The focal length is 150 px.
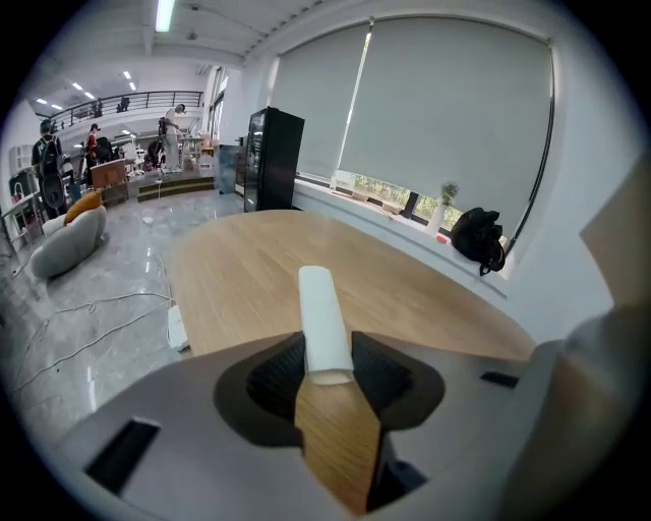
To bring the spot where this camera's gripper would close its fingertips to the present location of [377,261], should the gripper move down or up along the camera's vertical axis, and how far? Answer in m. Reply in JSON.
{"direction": "up", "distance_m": 0.049}

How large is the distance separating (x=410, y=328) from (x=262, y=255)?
275 mm

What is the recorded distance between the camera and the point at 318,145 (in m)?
1.51

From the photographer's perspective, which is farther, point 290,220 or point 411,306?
point 290,220

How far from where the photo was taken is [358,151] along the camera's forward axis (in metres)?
1.27

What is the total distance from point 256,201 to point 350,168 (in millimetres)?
958

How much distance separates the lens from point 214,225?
334 mm

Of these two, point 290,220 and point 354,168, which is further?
point 354,168

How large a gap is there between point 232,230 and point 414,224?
1242 mm

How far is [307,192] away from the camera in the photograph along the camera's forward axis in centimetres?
159.4

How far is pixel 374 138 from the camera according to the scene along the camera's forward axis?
3.719ft

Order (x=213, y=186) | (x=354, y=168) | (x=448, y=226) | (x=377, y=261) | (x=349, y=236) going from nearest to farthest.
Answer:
(x=377, y=261)
(x=349, y=236)
(x=448, y=226)
(x=354, y=168)
(x=213, y=186)

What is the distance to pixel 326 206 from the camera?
149.0 cm

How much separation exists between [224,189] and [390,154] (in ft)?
7.93

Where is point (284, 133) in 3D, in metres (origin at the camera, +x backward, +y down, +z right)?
(-1.062, -1.065, -0.357)

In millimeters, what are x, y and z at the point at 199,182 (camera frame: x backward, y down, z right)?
(-2167, -1409, -2320)

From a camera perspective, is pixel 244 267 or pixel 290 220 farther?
pixel 290 220

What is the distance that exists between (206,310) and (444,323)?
0.35 metres

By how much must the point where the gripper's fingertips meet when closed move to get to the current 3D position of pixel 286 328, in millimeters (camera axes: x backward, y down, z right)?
(-56, 26, -54)

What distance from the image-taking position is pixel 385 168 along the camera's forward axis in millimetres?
1185

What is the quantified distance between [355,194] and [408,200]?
494 millimetres

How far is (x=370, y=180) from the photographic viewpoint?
1.33 m

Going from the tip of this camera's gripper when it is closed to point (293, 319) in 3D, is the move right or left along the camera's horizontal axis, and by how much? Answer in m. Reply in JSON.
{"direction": "left", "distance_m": 0.048}

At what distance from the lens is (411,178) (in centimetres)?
107.8

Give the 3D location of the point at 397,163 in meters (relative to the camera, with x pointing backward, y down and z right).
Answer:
(-1.104, -0.811, 0.596)

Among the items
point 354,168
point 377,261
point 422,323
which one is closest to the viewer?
point 422,323

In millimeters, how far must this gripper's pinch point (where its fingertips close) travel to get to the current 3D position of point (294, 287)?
127
